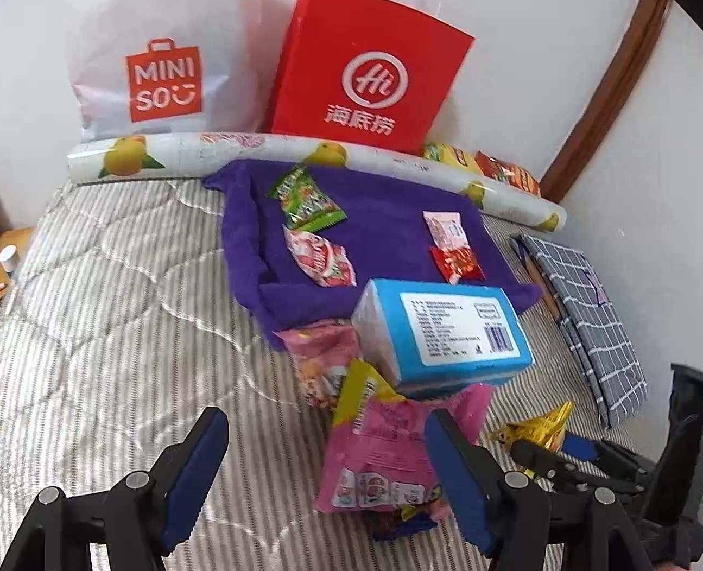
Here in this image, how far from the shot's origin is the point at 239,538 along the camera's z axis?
15.9 cm

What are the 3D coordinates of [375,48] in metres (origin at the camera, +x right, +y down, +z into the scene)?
(0.036, -0.297, 0.338)

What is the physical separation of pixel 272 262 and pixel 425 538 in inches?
10.95

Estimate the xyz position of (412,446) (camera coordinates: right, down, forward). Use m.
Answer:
(0.036, 0.088, 0.168)

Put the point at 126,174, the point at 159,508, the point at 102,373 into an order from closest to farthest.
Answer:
1. the point at 159,508
2. the point at 102,373
3. the point at 126,174

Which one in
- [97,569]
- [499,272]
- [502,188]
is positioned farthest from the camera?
[502,188]

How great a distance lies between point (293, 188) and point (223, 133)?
0.396 feet

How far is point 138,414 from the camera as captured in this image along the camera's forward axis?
0.618 ft

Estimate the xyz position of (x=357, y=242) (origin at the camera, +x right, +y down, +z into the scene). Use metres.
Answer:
(0.007, -0.049, 0.378)

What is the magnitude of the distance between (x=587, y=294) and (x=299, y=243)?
0.508m

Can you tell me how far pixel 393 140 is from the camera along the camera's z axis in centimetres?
45.8

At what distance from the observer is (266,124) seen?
1.399ft

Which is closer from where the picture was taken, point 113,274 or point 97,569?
point 97,569

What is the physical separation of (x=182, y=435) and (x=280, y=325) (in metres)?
0.112

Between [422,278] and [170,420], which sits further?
[422,278]

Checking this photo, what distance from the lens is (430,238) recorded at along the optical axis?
1.431 ft

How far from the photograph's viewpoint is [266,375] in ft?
0.805

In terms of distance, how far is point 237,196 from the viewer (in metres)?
0.313

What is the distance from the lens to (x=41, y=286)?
213 millimetres

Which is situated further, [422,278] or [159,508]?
[422,278]

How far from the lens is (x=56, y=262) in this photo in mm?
235

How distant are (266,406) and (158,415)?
81mm
